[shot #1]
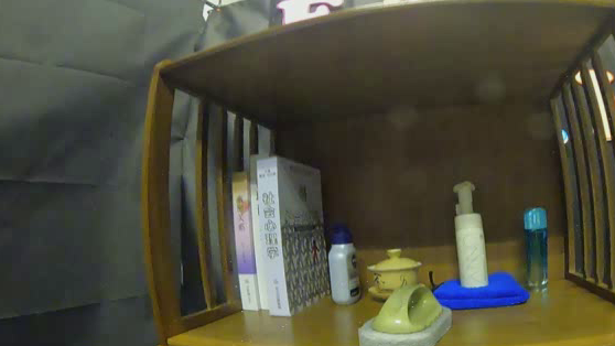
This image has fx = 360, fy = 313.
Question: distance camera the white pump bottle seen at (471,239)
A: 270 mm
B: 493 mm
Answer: B

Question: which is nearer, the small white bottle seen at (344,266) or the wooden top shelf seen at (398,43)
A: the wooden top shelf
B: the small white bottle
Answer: A

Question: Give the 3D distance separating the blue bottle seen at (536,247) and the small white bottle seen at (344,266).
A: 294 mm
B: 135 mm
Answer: A

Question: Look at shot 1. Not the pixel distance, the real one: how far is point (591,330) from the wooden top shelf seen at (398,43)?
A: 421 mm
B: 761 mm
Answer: A

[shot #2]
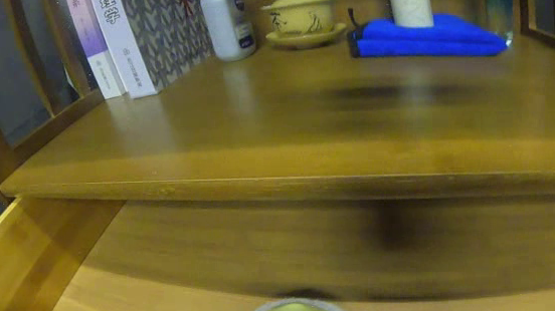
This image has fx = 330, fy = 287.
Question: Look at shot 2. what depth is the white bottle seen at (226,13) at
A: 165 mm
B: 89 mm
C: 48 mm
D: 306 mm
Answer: D

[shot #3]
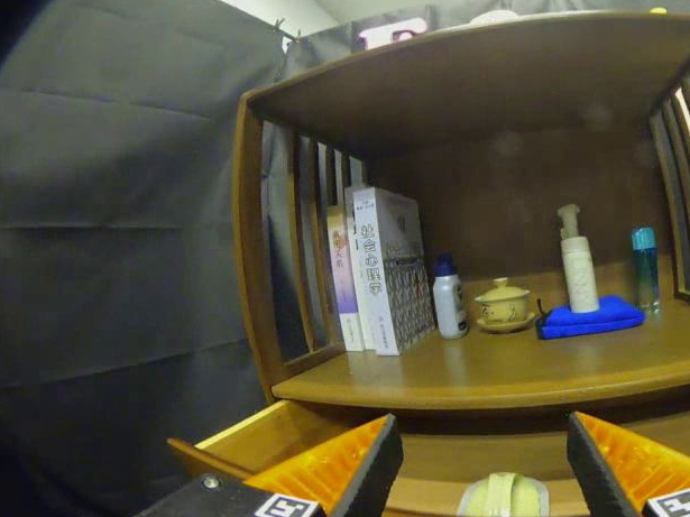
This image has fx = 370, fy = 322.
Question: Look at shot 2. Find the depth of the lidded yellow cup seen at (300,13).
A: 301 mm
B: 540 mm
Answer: A

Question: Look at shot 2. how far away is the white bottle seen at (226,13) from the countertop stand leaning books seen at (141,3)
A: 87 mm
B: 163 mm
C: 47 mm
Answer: A

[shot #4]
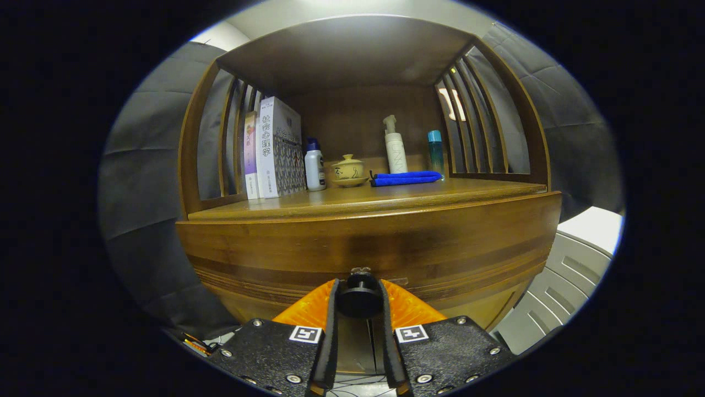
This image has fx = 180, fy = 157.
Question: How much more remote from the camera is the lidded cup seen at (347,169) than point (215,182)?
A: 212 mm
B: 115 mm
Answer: B

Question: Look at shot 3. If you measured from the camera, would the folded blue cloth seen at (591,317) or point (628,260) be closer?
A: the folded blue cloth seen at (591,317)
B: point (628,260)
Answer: A

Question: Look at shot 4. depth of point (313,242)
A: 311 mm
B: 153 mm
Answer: B

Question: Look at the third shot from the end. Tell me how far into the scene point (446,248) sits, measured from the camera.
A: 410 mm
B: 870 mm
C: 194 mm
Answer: C

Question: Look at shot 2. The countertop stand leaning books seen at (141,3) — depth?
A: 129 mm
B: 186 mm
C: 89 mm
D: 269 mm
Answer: D

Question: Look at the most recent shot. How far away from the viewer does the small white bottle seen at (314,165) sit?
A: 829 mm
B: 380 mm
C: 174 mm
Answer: B

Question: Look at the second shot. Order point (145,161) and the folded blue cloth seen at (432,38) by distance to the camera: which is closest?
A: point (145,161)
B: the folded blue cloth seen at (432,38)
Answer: A

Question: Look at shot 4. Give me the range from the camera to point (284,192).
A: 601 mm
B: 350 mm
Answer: B

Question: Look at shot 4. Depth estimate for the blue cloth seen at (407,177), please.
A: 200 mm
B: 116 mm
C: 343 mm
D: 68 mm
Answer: C

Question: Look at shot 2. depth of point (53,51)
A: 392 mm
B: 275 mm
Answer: B

